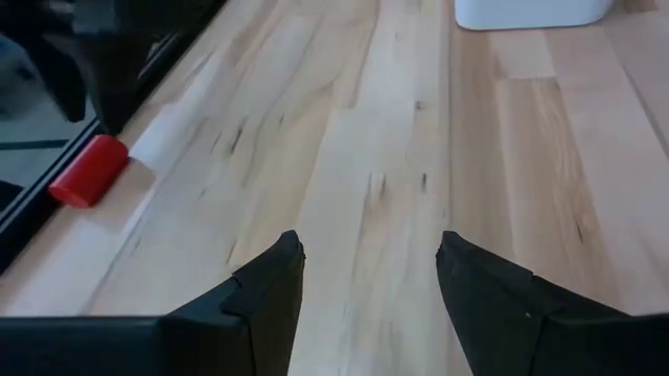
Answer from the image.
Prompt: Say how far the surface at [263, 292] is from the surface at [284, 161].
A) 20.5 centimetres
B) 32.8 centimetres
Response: A

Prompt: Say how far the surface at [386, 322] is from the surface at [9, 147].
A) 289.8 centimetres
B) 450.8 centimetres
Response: A

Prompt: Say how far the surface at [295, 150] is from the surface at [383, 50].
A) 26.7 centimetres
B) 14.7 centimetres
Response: B

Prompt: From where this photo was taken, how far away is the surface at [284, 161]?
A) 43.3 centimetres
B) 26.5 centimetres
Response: B

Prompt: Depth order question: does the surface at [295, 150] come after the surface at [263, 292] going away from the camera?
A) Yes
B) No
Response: A

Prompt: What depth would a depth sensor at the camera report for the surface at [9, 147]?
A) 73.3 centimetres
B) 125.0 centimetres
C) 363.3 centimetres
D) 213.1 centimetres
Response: D

